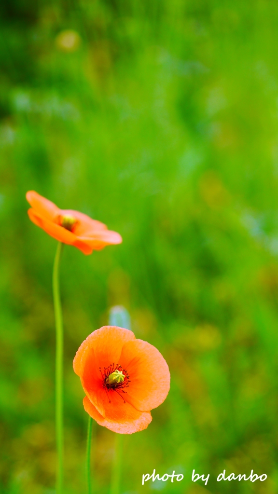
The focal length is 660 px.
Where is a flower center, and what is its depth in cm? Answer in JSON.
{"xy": [115, 378], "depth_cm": 23.9}
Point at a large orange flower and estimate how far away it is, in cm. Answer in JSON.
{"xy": [120, 378], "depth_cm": 23.8}
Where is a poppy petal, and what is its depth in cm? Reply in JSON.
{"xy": [145, 375], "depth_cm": 25.1}
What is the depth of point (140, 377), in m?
0.253
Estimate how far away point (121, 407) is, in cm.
24.8
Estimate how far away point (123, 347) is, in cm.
25.0
